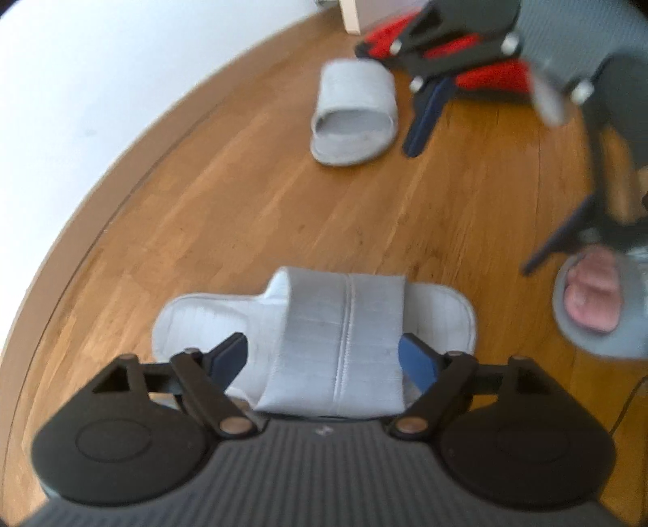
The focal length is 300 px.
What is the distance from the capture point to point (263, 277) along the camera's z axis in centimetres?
29.2

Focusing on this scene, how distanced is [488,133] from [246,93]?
44.8 cm

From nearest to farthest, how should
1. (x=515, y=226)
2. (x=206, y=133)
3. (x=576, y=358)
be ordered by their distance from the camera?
(x=576, y=358) < (x=515, y=226) < (x=206, y=133)

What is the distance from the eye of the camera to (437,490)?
4.0 cm

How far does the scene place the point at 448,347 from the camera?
0.21 meters

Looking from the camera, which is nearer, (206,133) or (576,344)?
(576,344)

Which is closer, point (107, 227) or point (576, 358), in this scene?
point (576, 358)

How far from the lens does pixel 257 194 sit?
35.6 cm

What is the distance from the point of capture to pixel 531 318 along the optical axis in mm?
223

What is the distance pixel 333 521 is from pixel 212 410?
0.04 metres

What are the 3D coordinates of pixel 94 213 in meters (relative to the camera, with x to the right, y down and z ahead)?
(-0.351, -0.082, 0.347)

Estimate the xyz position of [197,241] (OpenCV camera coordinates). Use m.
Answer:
(-0.157, -0.031, 0.335)

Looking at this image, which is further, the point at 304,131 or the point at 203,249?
the point at 304,131

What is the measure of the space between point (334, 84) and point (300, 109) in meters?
0.11

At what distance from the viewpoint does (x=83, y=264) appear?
0.35 metres

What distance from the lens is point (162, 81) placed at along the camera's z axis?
14.50 inches

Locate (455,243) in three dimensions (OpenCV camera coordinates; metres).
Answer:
(0.126, -0.024, 0.279)

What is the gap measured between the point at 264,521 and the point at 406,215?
30.3 centimetres

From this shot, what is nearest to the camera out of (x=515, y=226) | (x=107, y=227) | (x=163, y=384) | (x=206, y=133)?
(x=163, y=384)

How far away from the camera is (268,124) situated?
43.4 centimetres

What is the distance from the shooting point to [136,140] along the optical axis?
37.4 centimetres

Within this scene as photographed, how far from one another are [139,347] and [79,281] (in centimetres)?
19.8
